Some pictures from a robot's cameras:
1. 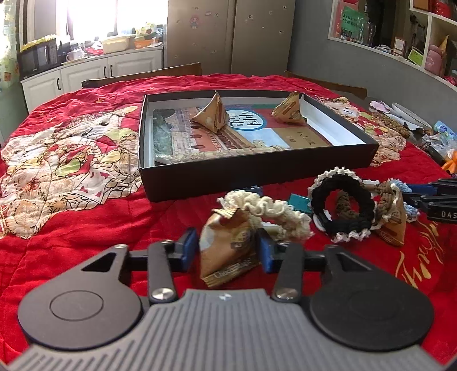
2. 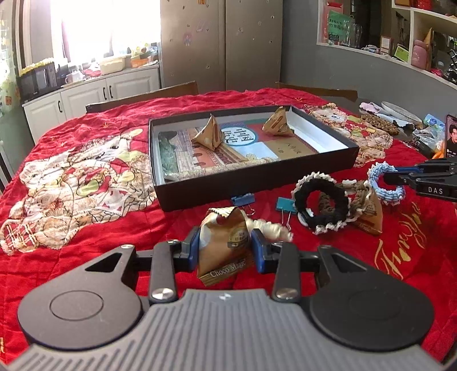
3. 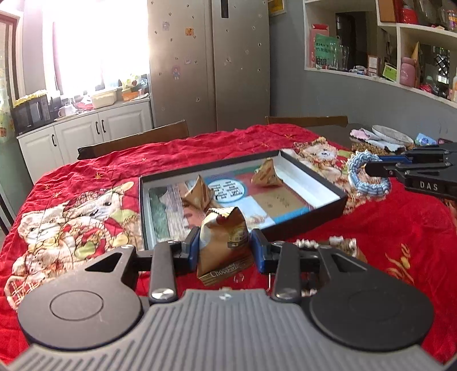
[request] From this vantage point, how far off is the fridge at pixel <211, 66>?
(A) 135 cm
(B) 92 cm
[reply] (A) 135 cm
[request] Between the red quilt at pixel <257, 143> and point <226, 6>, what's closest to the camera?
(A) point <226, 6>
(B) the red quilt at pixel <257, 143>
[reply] (B) the red quilt at pixel <257, 143>
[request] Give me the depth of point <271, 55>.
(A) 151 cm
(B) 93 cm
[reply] (A) 151 cm
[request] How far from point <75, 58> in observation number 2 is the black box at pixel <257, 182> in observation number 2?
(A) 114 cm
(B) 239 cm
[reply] (B) 239 cm
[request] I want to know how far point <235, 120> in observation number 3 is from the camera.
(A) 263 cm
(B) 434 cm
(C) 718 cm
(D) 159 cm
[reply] (D) 159 cm
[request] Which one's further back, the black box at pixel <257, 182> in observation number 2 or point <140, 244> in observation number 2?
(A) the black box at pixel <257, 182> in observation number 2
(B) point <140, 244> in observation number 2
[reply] (A) the black box at pixel <257, 182> in observation number 2
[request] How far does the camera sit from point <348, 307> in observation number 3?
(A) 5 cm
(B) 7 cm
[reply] (A) 5 cm
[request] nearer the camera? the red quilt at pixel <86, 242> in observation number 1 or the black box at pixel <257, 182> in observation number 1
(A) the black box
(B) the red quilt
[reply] (B) the red quilt
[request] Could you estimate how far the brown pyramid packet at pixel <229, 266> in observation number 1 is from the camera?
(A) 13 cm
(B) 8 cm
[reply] (A) 13 cm
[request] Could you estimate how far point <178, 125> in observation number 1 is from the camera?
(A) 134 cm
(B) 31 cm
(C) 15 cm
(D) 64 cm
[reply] (B) 31 cm
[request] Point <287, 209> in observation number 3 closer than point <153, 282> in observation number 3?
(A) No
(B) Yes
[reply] (A) No
